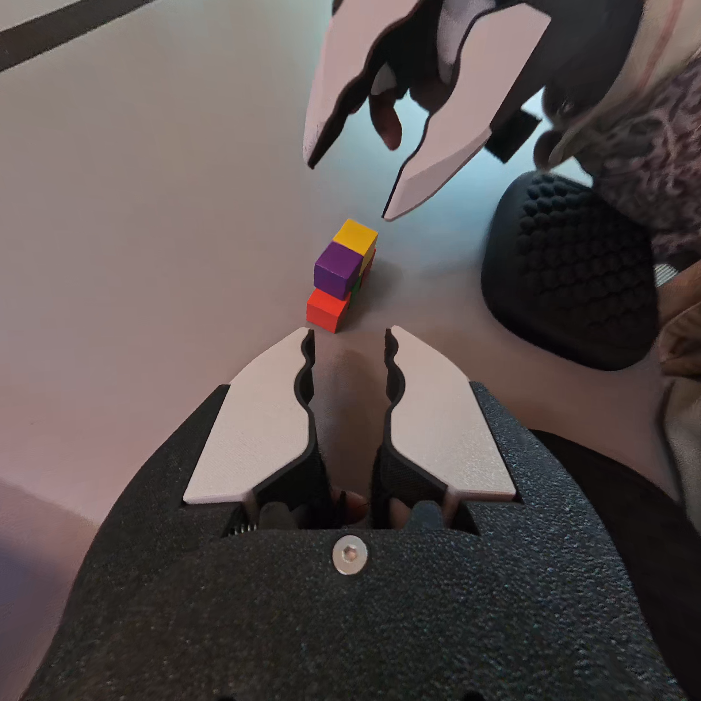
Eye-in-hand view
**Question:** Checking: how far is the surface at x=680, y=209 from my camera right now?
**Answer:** around 20.9 centimeters

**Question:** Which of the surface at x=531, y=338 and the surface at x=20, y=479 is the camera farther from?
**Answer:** the surface at x=531, y=338

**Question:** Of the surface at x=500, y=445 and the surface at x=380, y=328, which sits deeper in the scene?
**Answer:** the surface at x=380, y=328

